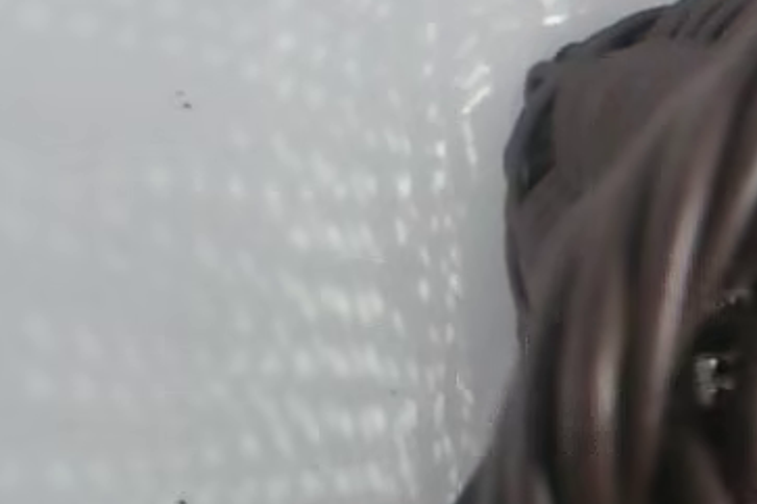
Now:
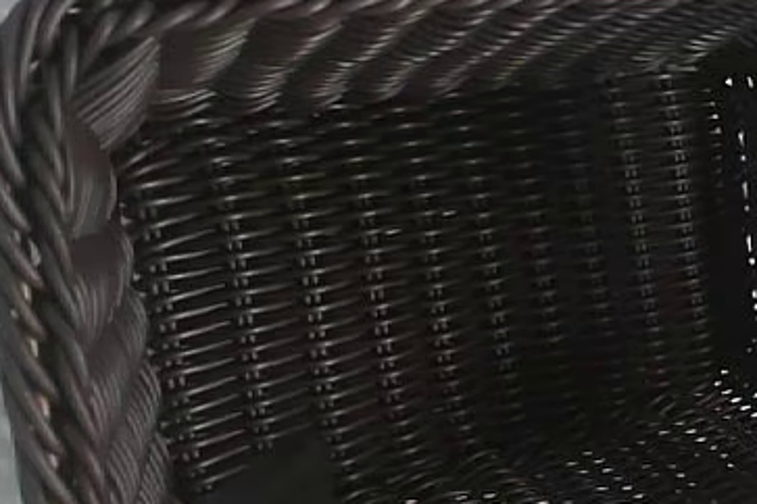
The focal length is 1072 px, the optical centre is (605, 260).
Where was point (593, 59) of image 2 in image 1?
out of view
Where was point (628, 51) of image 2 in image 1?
out of view
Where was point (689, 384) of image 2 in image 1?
out of view
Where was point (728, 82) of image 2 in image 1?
out of view
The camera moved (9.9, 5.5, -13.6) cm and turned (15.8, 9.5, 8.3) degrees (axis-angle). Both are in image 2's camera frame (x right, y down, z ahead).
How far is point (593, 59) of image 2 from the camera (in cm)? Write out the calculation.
Same point in image 1: out of view, so can't triangulate
Depth by eye ≈ 33.2 cm
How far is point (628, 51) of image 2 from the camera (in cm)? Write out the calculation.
Same point in image 1: out of view, so can't triangulate
Depth by eye ≈ 33.4 cm
